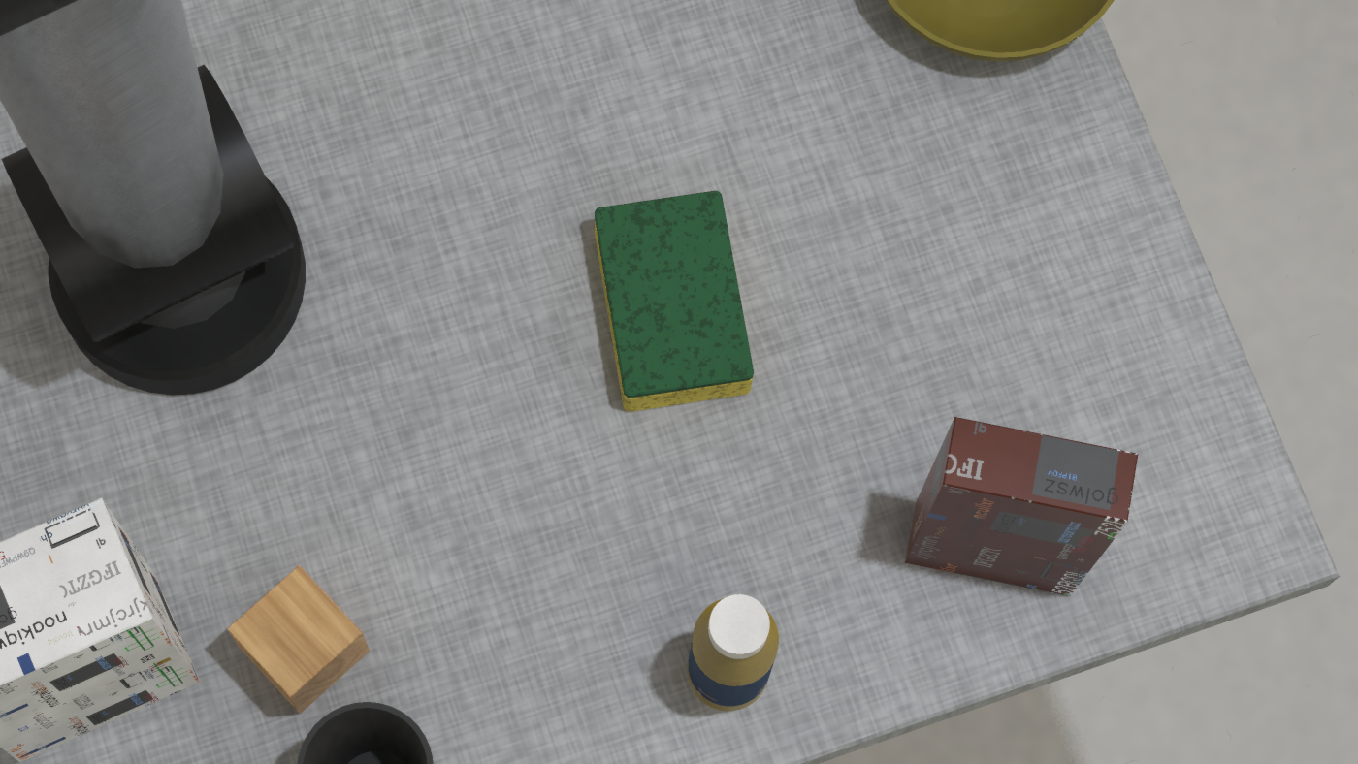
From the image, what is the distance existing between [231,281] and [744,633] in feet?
1.14

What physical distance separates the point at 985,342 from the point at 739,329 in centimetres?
14.3

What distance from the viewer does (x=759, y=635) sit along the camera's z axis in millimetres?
1353

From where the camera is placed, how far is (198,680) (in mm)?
1455

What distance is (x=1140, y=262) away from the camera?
1546mm

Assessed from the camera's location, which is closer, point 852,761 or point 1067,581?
point 1067,581

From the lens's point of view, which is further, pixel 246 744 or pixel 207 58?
pixel 207 58

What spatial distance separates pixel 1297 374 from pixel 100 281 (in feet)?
4.39

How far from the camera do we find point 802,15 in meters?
1.58

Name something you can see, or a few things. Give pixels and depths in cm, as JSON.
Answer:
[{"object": "box", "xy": [1019, 506], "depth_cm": 133.9}, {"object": "sponge", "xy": [673, 301], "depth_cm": 149.6}]

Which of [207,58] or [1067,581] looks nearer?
[1067,581]

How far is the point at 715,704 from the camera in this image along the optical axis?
1.45m

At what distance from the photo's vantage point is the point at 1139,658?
233.5cm

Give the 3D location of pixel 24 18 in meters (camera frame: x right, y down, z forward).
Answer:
(-0.202, -0.112, 0.847)

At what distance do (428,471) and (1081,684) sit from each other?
0.98 metres

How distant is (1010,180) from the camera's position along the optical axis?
1558 millimetres

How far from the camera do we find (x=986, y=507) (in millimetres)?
1352

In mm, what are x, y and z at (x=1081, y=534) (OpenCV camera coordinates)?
(200, 76, 1365)
